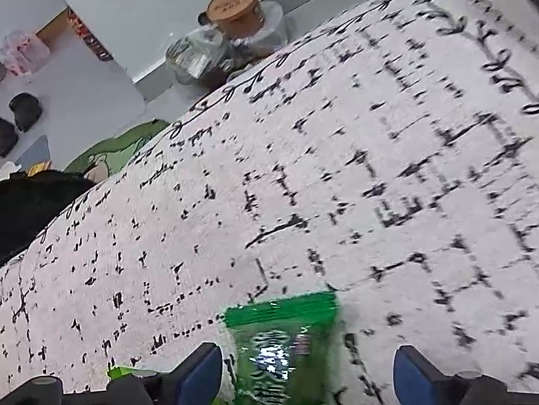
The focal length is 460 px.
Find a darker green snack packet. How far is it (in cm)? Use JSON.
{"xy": [281, 338], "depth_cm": 16.9}
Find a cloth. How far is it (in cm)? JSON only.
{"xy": [428, 159], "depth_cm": 20.7}
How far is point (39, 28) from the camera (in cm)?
188.1
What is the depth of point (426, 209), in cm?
19.8
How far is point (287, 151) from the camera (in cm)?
24.8
